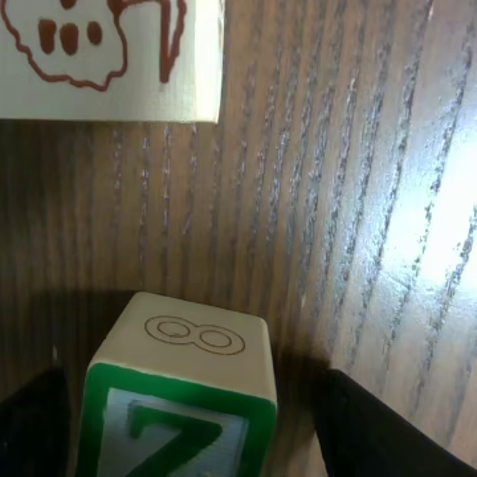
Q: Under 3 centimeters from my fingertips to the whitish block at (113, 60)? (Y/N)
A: N
